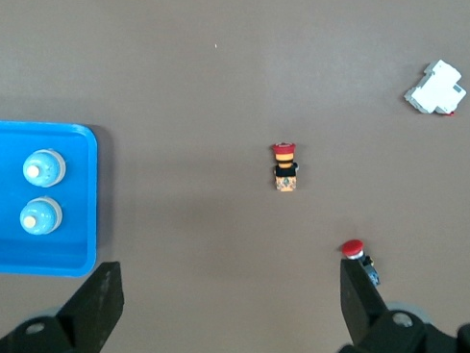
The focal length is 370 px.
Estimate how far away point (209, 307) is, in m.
0.661
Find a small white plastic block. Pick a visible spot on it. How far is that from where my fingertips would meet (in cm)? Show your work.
Where the fingertips would meet: pixel (231, 266), depth ≈ 16.4 cm
Small white plastic block: pixel (438, 93), depth ≈ 58.8 cm
Forward = object depth − fingertip depth = 58.8 − 16.4 = 42.4 cm
Right of the fingertips ≈ 30.1 cm
Down from the fingertips ≈ -12.0 cm
Straight-line distance = √(forward² + right² + down²) = √(42.4² + 30.1² + (-12.0)²) = 53.4 cm
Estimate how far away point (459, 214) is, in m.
0.633
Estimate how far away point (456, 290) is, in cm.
64.2
